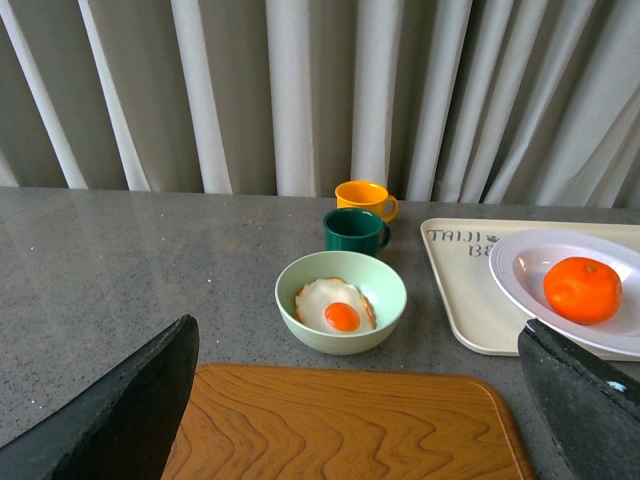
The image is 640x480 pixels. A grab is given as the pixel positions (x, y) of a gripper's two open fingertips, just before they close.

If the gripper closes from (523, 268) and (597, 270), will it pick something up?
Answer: No

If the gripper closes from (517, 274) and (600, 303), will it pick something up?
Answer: No

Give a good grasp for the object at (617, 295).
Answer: [[535, 275], [628, 310]]

